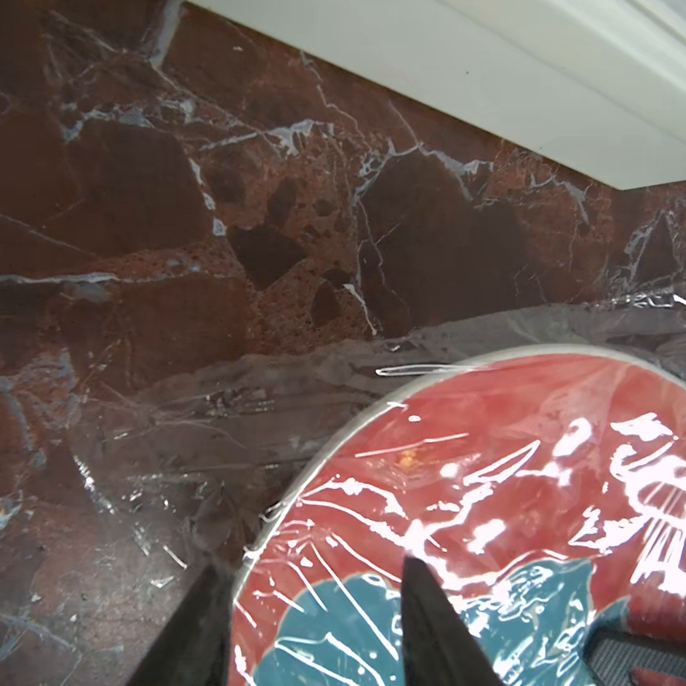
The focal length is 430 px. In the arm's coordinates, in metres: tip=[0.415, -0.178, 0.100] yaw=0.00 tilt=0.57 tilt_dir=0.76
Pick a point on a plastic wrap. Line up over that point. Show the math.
Plastic wrap: at (560, 467)
Going straight down, the gripper lands at: (225, 456)
Offset right in the image: about 0.098 m
Offset up in the image: about 0.005 m (measured in the arm's xy plane; from this camera angle, the point appears below the landing spot)
Image right, in the arm's axes = (cos(yaw), sin(yaw)) = (cos(0.00), sin(0.00)) = (1.000, 0.000)
Image up, in the arm's axes = (-sin(yaw), cos(yaw)) = (0.000, 1.000)
Move = offset right * image right + offset up * image up = 0.098 * (1.000, 0.000) + 0.005 * (0.000, 1.000) = (0.098, 0.005) m
Goal = tip + move = (0.415, -0.178) + (0.098, 0.005) = (0.513, -0.173) m
Distance to move = sqrt(0.098^2 + 0.005^2) = 0.098 m
Lined up before the move (within 0.02 m)? 0.098 >= 0.02, so no
